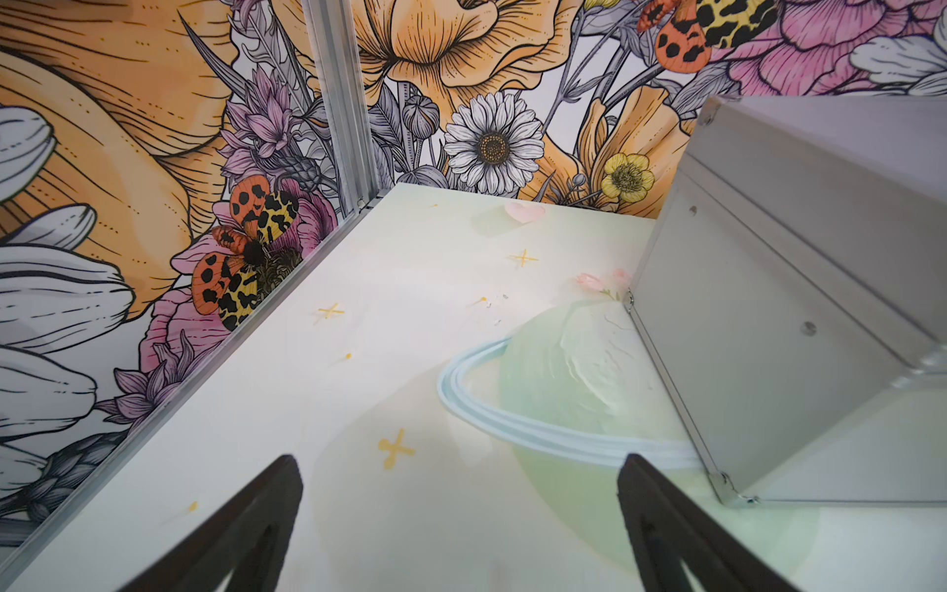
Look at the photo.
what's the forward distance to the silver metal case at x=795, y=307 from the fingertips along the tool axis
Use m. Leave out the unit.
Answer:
0.070
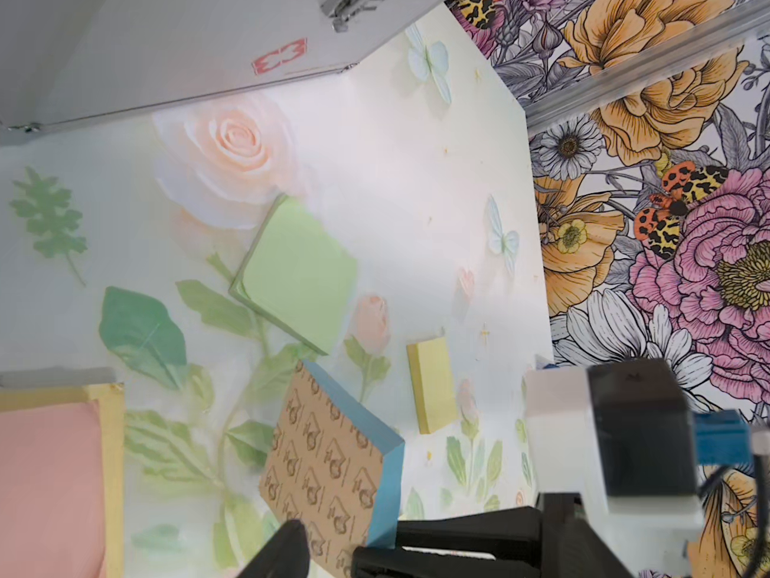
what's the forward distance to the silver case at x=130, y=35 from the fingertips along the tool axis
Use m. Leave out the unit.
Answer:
0.100
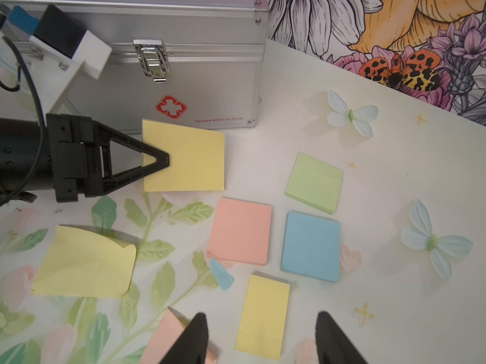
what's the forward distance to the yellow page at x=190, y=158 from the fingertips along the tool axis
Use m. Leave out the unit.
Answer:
0.211
